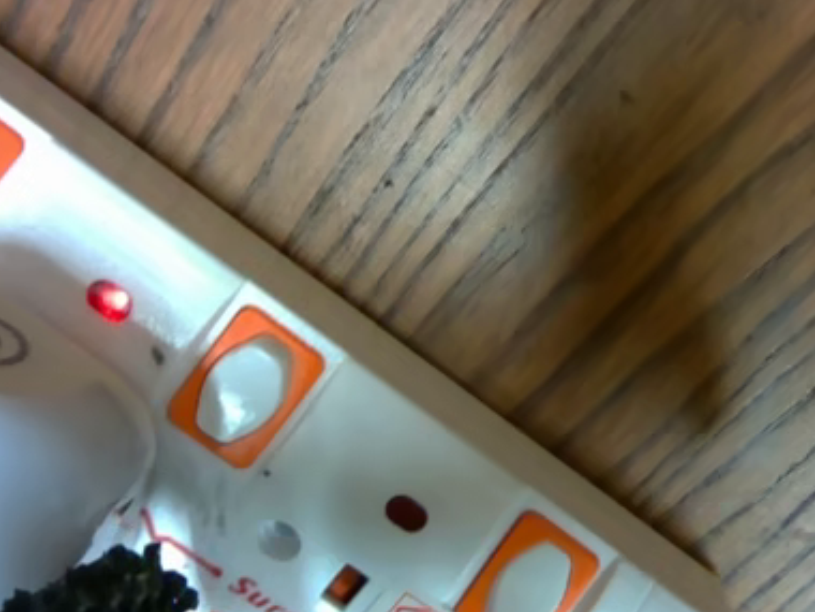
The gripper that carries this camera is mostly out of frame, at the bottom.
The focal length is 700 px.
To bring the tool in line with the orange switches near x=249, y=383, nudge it left.
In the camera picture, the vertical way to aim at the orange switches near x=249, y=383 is up.
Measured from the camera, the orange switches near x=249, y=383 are 106 mm away.
